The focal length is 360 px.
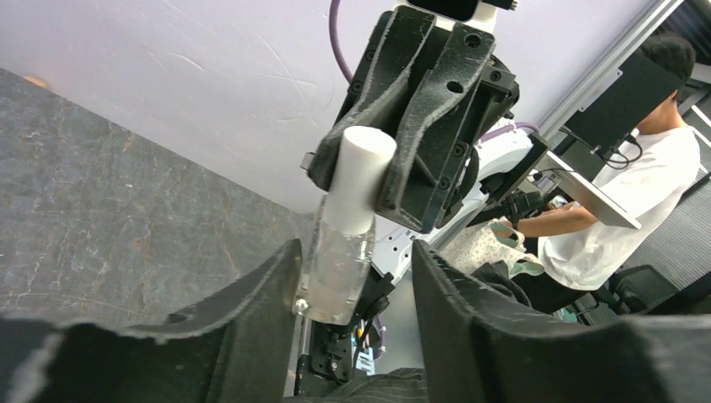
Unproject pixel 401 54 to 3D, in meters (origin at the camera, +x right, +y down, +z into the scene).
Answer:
(0.018, -0.068, 0.166)

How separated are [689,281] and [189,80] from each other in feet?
13.656

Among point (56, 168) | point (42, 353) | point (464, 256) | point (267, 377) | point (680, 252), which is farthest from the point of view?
point (680, 252)

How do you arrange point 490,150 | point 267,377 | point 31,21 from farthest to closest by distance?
point 31,21
point 490,150
point 267,377

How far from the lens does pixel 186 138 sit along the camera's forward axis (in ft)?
2.416

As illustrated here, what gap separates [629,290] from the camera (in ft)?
11.363

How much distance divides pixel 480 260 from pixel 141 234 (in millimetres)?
687

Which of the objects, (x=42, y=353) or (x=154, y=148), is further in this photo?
(x=154, y=148)

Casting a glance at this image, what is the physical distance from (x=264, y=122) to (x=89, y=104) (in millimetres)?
333

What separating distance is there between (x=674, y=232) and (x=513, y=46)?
3.712 metres

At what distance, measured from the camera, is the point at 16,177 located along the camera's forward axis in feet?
1.556

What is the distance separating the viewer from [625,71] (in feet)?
2.628

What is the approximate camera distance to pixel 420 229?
0.175 meters

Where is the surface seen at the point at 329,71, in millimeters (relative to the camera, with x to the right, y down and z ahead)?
(-61, -247, 684)

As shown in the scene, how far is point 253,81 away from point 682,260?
405.4 cm

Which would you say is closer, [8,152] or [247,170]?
[8,152]

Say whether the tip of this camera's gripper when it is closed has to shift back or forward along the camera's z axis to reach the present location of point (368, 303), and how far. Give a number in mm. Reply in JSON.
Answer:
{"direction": "forward", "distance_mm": 364}

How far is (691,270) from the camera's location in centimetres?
315.5

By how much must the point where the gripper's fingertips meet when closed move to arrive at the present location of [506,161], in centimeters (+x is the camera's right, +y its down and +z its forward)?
(18.6, -7.0, 30.7)

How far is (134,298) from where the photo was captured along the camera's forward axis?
17.49 inches

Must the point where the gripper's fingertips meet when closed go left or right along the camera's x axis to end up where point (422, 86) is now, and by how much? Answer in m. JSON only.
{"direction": "right", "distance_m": 0.028}

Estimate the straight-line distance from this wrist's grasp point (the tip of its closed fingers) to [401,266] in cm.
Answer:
38.2

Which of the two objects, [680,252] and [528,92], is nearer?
[528,92]

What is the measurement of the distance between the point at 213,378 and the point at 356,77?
16.3 centimetres

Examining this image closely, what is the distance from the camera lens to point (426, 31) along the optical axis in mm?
173

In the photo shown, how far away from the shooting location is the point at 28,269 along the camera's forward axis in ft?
1.310

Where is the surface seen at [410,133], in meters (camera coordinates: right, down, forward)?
(0.016, -0.023, 0.120)
